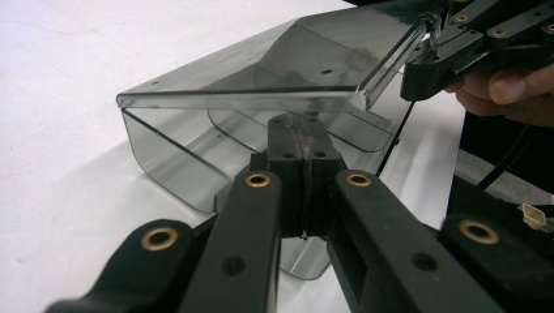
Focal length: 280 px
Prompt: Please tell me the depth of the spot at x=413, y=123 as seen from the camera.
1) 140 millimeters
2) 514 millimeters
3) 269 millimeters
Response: 3

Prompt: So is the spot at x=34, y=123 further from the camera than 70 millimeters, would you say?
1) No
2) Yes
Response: 2

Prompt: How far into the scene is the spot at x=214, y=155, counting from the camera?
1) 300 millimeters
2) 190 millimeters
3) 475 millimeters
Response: 2

